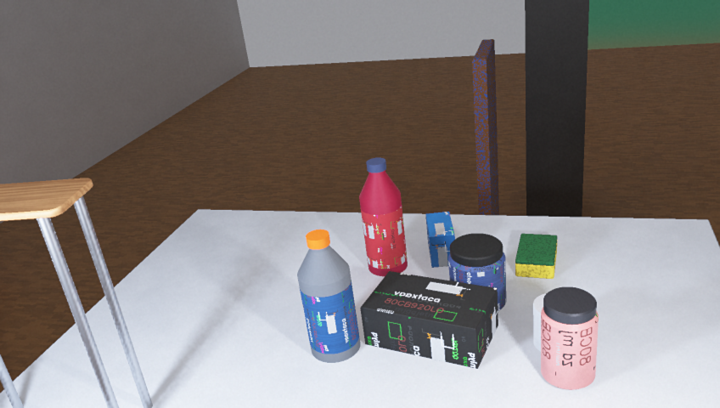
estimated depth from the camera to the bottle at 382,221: 99.9 cm
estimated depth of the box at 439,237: 102.5 cm
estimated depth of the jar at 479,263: 87.5 cm
